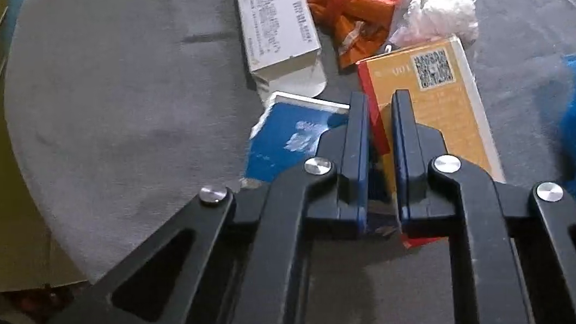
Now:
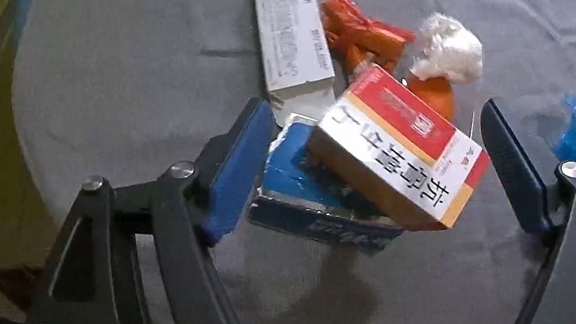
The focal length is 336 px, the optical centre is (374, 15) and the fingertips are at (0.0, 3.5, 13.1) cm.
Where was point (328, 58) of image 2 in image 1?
[312, 30]
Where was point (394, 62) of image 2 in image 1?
[386, 29]
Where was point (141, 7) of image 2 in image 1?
[123, 2]
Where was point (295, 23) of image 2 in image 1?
out of view
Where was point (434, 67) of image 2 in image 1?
[414, 33]
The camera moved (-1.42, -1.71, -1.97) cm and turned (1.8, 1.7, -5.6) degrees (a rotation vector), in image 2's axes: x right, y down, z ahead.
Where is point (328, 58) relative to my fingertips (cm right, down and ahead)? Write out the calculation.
In image 1: (312, 30)
Lens distortion: small
Without the rotation = (312, 30) rotated by (-1.8, -1.7, 5.6) degrees = (300, 34)
Disparity in x = 300 - 328 = -28 px
Pixels from centre = 300 - 374 = -74 px
Depth = (focal length * move right - pixels from centre * move ahead) / disparity = (336 * (-1.42) - (-74) * (-1.97)) / (-28) = (-477.12 - 145.78) / (-28) = -622.9 / (-28) = 22.2 cm
Right of the camera = (x - centre x) * depth / focal length = (328 - 374) * 22.2 / 336 = -3.0 cm
Down from the camera = (y - centre y) * depth / focal length = (58 - 15) * 22.2 / 336 = 2.8 cm
Offset = (right, down, depth) - fingertips = (-3.0, 2.8, 22.2) - (0.0, 3.5, 13.1) = (-3.0, -0.7, 9.1) cm
Between the fingers? no
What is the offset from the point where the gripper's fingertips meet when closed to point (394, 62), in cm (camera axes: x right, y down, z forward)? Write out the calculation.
In image 1: (386, 29)
Lens distortion: small
Without the rotation = (386, 29) rotated by (-1.8, -1.7, 5.6) degrees = (374, 40)
Disparity in y = 40 - 62 = -22 px
Pixels from centre = 40 - 15 = 25 px
Depth = (focal length * move down - pixels from centre * move ahead) / disparity = (336 * (-1.71) - 25 * (-1.97)) / (-22) = (-574.56 - (-49.25)) / (-22) = -525.31 / (-22) = 23.9 cm
Right of the camera = (x - centre x) * depth / focal length = (394 - 374) * 23.9 / 336 = 1.4 cm
Down from the camera = (y - centre y) * depth / focal length = (62 - 15) * 23.9 / 336 = 3.3 cm
Offset = (right, down, depth) - fingertips = (1.4, 3.3, 23.9) - (0.0, 3.5, 13.1) = (1.4, -0.2, 10.8) cm
Between the fingers? no
